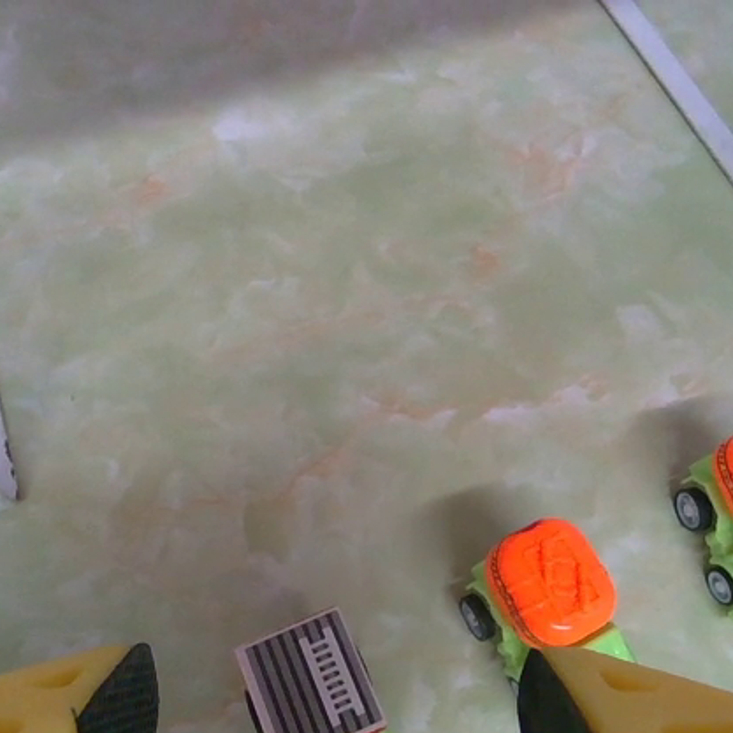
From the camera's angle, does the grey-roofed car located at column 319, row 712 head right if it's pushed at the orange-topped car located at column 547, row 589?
Yes.
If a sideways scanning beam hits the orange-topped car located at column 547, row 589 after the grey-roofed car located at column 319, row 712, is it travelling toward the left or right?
Right.
